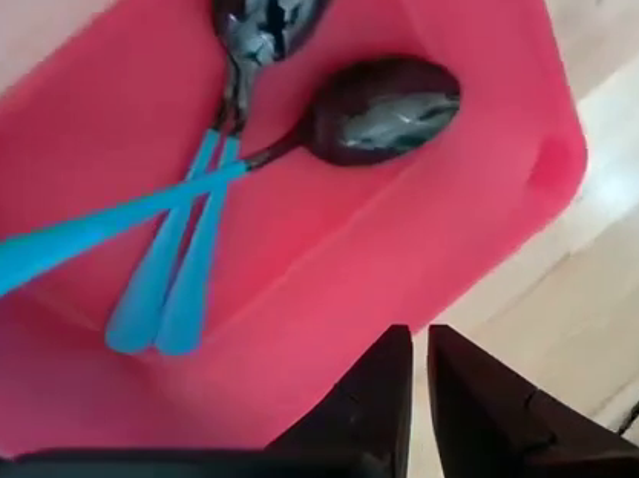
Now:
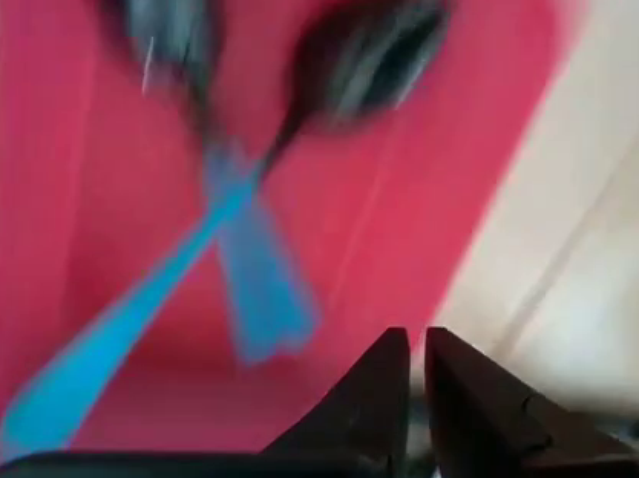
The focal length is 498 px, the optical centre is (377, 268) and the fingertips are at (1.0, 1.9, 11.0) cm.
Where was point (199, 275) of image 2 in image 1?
[127, 241]
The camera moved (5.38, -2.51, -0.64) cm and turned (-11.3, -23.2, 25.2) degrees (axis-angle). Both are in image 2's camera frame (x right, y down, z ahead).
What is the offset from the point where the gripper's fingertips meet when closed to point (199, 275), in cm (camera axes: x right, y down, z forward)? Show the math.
Match in image 1: (127, 241)
Lens distortion: small
Without the rotation = (127, 241) rotated by (11.3, 23.2, -25.2) degrees = (331, 209)
Parallax in x = 331 - 199 = 132 px
Pixels from centre = 331 - 377 = -46 px
Depth = (focal length * move right - pixels from centre * move ahead) / parallax = (498 * 5.38 - (-46) * (-0.64)) / 132 = (2679.24 - 29.44) / 132 = 2649.8 / 132 = 20.1 cm
Right of the camera = (x - centre x) * depth / focal length = (199 - 377) * 20.1 / 498 = -7.2 cm
Down from the camera = (y - centre y) * depth / focal length = (275 - 268) * 20.1 / 498 = 0.3 cm
From the fingertips = (right, down, depth) - fingertips = (-7.2, 0.3, 20.1) - (1.0, 1.9, 11.0) = (-8.2, -1.6, 9.1) cm
Between the fingers? no
